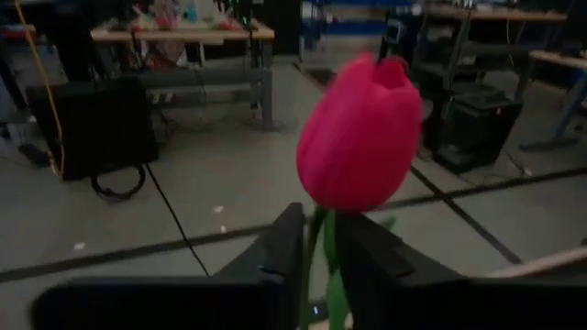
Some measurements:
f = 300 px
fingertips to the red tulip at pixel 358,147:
0.038 m
